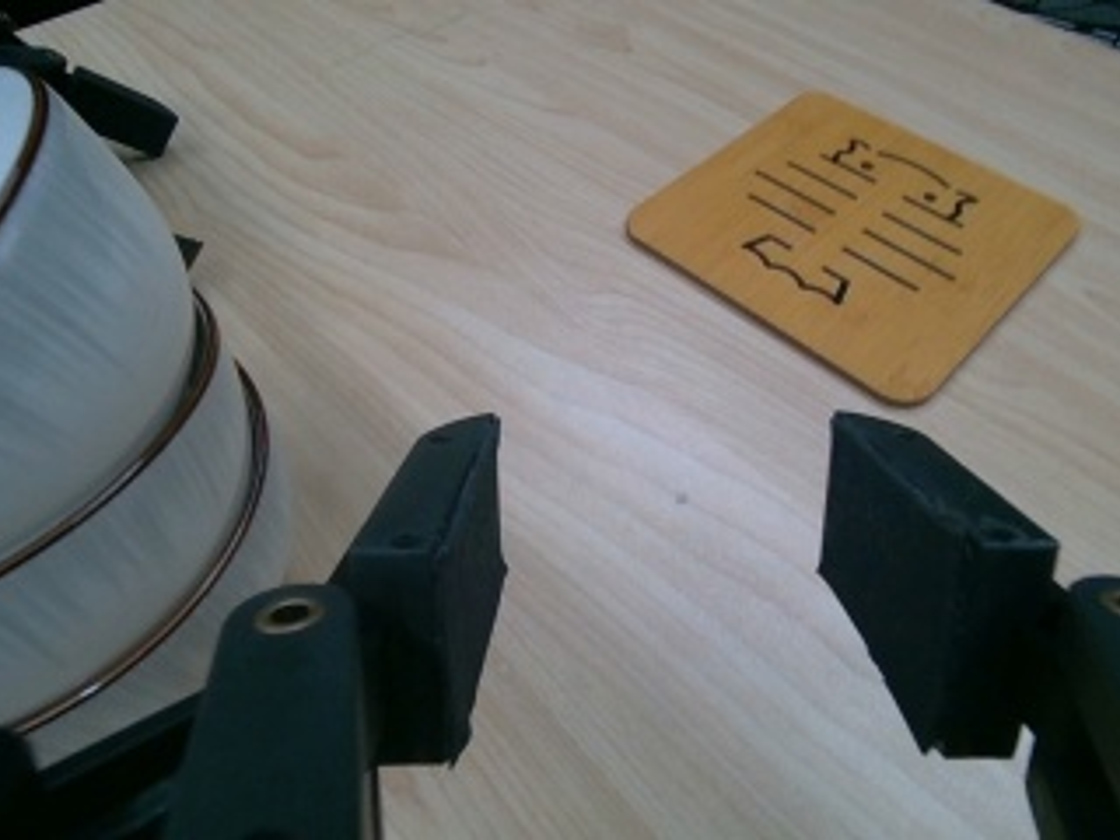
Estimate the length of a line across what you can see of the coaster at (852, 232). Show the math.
True size ≈ 13.6 cm
Edge pixels: (729, 146), (994, 316)
Size in pixels = √((994 - 729)² + (316 - 146)²) = 315 px
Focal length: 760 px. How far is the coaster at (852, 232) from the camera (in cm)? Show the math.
Depth = focal length · true size / size in pixels = 760 · 13.6 / 315 = 32.8 cm
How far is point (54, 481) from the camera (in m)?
0.134
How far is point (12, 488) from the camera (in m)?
0.129
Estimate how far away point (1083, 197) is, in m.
0.328
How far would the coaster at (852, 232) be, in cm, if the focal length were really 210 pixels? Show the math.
Depth = focal length · true size / size in pixels = 210 · 13.6 / 315 = 9.1 cm
